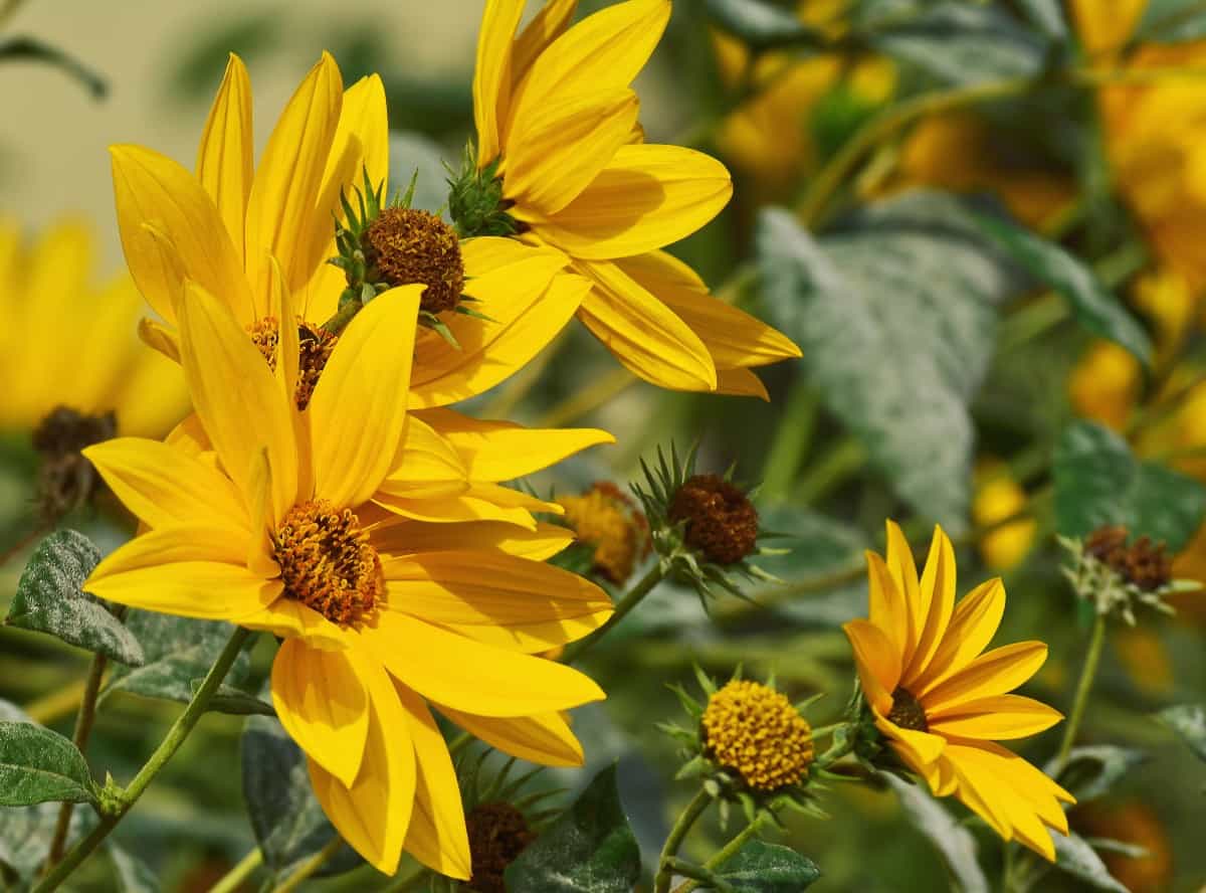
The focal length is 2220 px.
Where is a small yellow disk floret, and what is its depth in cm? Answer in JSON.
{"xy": [758, 735], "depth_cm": 30.0}
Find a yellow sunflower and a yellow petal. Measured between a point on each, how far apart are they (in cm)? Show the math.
Yellow sunflower: at (357, 567), depth ≈ 28.8 cm
Yellow petal: at (474, 671), depth ≈ 27.8 cm
Offset in the image plane ≈ 2.0 cm
Depth offset = 28.8 - 27.8 = 1.0 cm
Total distance = √(offset in the image plane² + depth offset²) = √(2.0² + 1.0²) = 2.2 cm
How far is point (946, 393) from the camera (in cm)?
46.9
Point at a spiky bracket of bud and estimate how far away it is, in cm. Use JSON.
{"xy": [676, 531], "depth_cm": 31.7}
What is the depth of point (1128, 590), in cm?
35.0
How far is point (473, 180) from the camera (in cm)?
31.1
